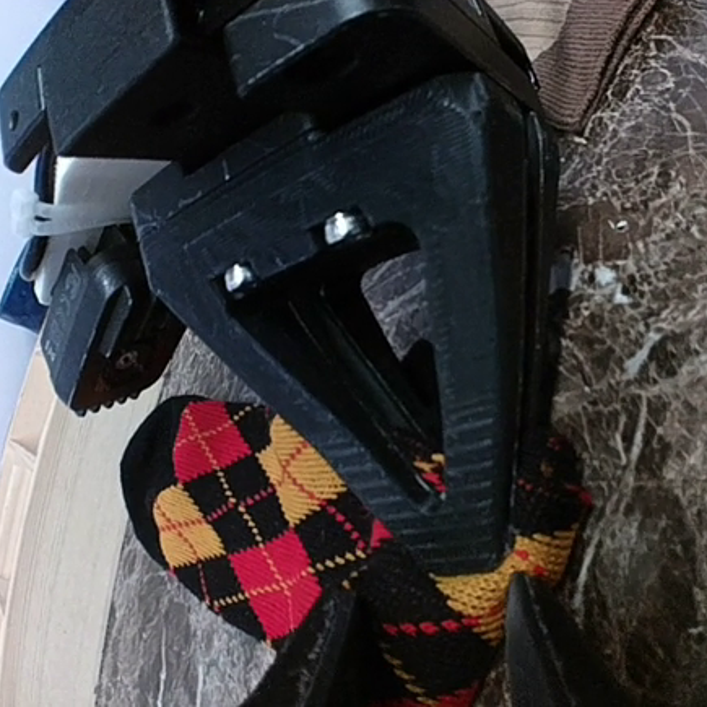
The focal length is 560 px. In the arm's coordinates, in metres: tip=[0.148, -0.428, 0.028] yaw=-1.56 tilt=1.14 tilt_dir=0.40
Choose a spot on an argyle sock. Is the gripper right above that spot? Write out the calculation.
Argyle sock: at (238, 507)
Where the gripper would land: (434, 613)
Gap right in the image ≈ -0.094 m
Gap up in the image ≈ 0.037 m
Image right, in the arm's axes = (cos(yaw), sin(yaw)) = (cos(-1.56), sin(-1.56)) = (0.011, -1.000)
Image up, in the arm's axes = (-sin(yaw), cos(yaw)) = (1.000, 0.011)
Move = gap right × image right + gap up × image up = -0.094 × (0.011, -1.000) + 0.037 × (1.000, 0.011) = (0.036, 0.094) m
Goal = tip + move = (0.148, -0.428) + (0.036, 0.094) = (0.184, -0.334) m
Distance to move = √(0.036² + 0.094²) = 0.101 m
Lined up (within 0.02 m)? 0.101 ≥ 0.02, so no
